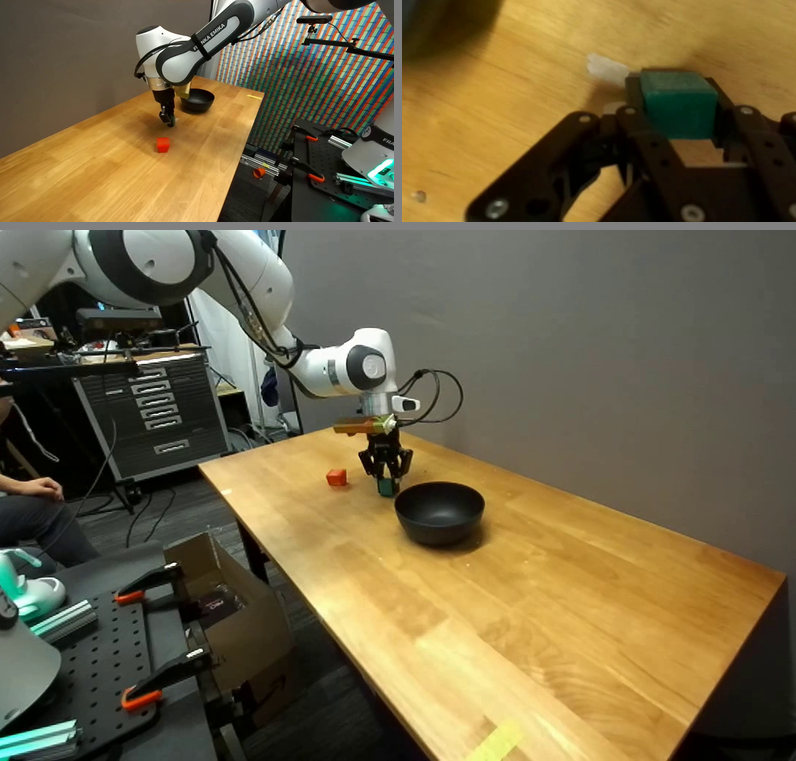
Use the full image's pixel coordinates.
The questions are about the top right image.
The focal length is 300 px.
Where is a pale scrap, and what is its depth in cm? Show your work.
Location: (605, 68)
Edge pixels: (603, 81), (610, 59)
Size in the image = sqrt((610 - 603)^2 + (81 - 59)^2) = 23 px
Real size ≈ 1.4 cm
Distance from the camera = focal length * real size / size in the image = 300 * 1.4 / 23 = 18.3 cm
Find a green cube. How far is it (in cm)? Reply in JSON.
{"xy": [680, 113], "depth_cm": 13.9}
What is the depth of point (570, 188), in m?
0.11
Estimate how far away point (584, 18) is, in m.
0.17
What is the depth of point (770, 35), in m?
0.16
